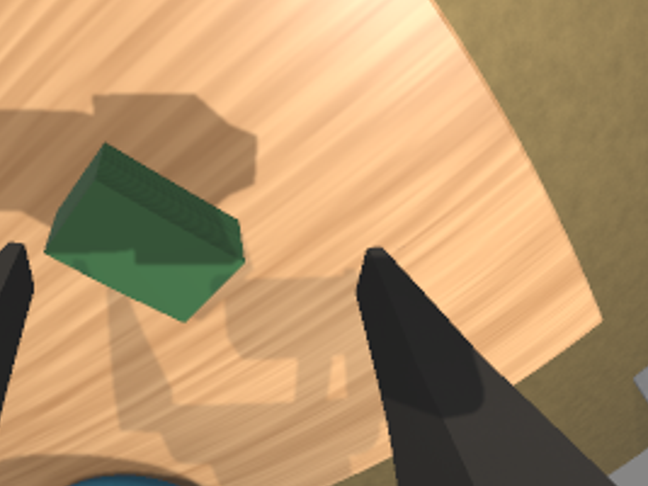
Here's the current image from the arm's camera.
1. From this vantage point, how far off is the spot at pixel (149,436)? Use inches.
10.4 in
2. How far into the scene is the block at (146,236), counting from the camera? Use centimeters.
15.7 cm
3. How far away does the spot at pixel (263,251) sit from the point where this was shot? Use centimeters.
19.9 cm
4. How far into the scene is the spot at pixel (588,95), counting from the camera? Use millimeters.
1351 mm
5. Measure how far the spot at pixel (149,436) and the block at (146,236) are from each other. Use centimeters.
15.4 cm
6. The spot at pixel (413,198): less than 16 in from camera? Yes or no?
yes
